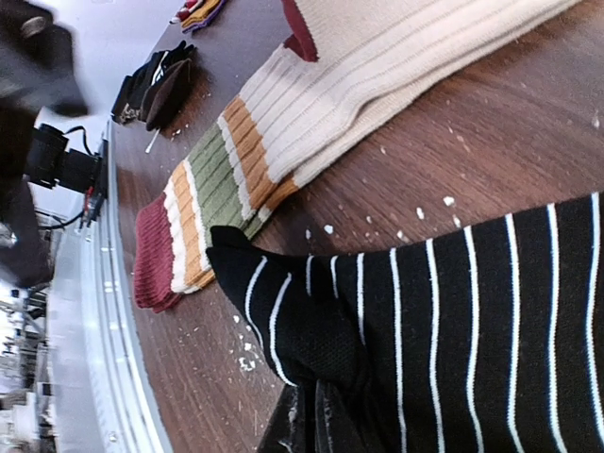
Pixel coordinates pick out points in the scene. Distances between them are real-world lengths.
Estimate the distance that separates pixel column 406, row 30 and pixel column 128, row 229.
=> The direct distance between pixel column 406, row 30 and pixel column 128, row 229 works out to 0.278 metres.
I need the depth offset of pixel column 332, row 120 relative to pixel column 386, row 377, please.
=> From the viewpoint, pixel column 332, row 120 is farther than pixel column 386, row 377 by approximately 0.036 metres.
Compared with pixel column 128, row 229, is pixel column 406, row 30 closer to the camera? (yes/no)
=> yes
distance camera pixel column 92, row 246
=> Pixel column 92, row 246 sits 0.351 metres from the camera.
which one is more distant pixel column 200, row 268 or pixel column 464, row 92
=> Out of pixel column 200, row 268 and pixel column 464, row 92, the one further from the camera is pixel column 200, row 268.
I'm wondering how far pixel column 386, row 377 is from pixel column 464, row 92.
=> A string stretched from pixel column 464, row 92 to pixel column 386, row 377 would measure 0.096 metres.
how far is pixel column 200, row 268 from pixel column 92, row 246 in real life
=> In the real scene, pixel column 92, row 246 and pixel column 200, row 268 are separated by 0.298 metres, point to point.
